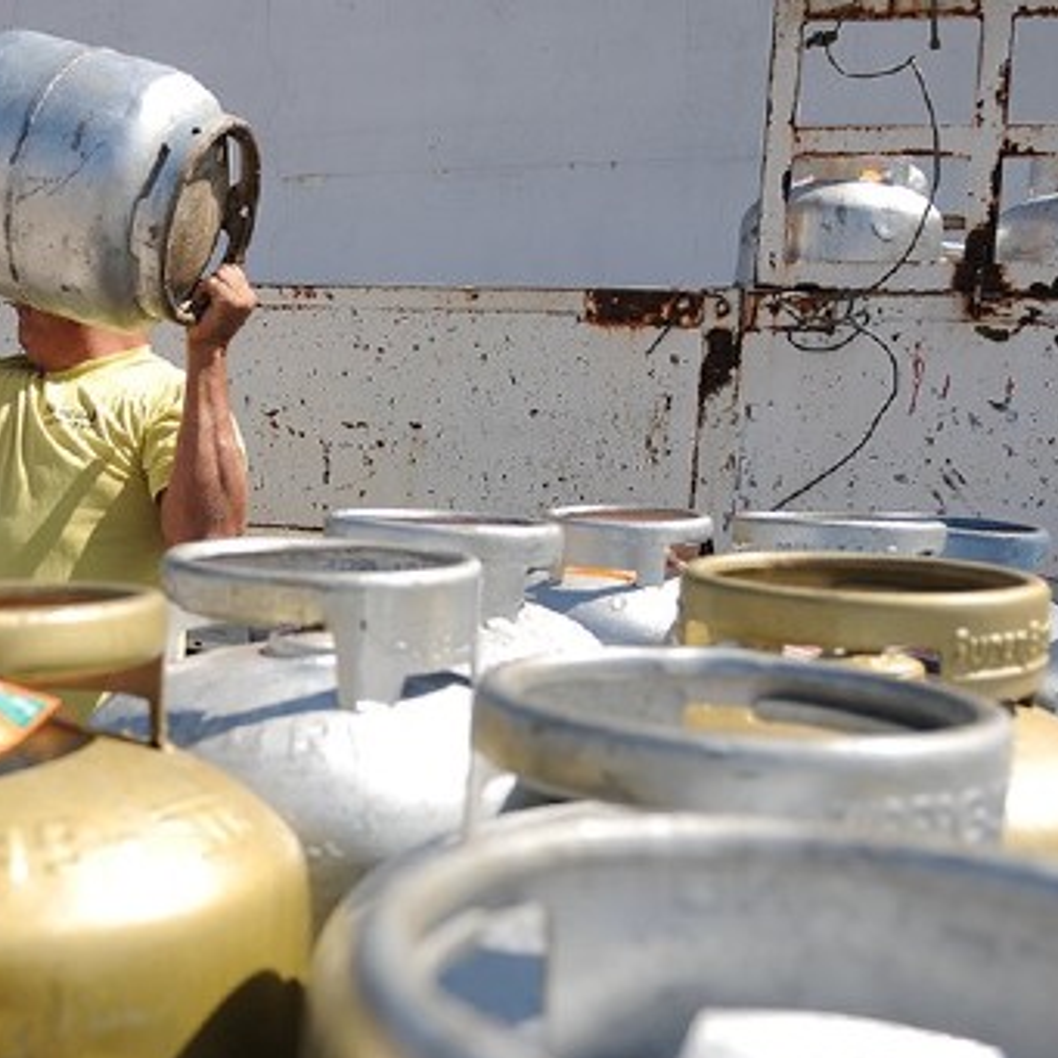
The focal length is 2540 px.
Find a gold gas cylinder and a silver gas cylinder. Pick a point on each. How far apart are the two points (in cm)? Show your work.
Gold gas cylinder: at (963, 653), depth ≈ 146.0 cm
Silver gas cylinder: at (702, 767), depth ≈ 124.3 cm
Offset across the image ≈ 18.8 cm
Depth offset = 146.0 − 124.3 = 21.7 cm
Total distance = √(offset across the image² + depth offset²) = √(18.8² + 21.7²) = 28.7 cm
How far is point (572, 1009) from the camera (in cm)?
116.8
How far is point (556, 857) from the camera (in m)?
1.14
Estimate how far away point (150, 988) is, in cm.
133.6
